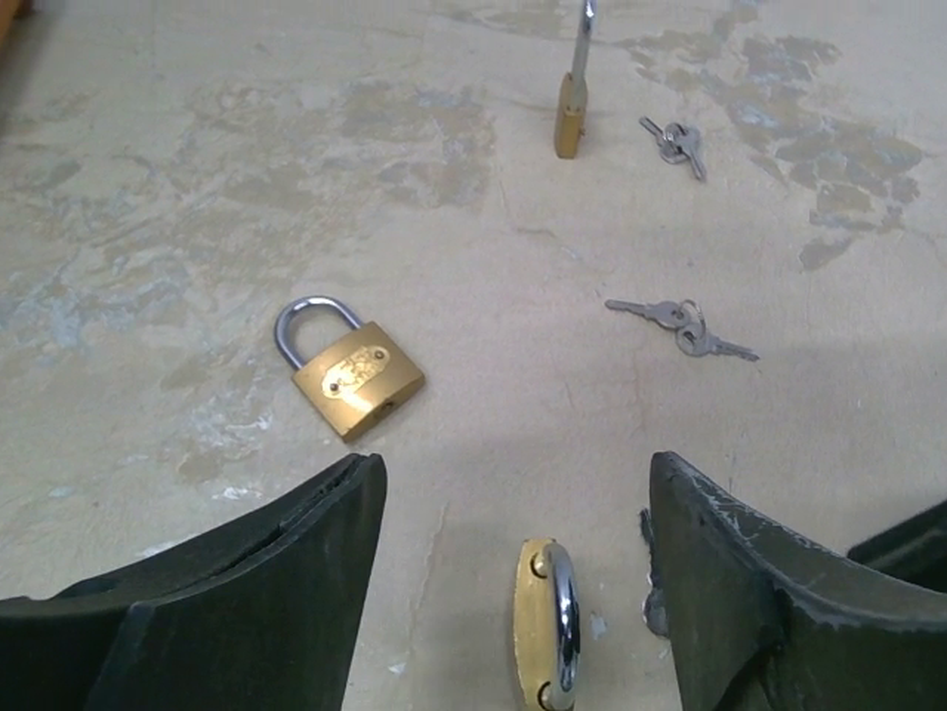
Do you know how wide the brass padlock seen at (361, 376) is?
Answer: about 0.036 m
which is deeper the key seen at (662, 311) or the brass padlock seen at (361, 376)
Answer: the key
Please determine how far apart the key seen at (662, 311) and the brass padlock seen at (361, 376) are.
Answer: about 0.123 m
